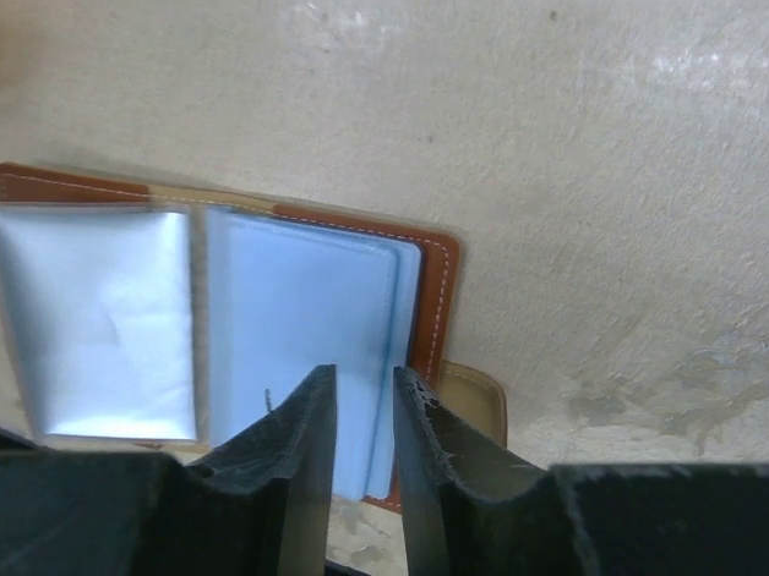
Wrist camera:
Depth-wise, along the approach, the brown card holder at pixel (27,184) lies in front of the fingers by 70 mm.
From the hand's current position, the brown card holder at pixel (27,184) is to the left.
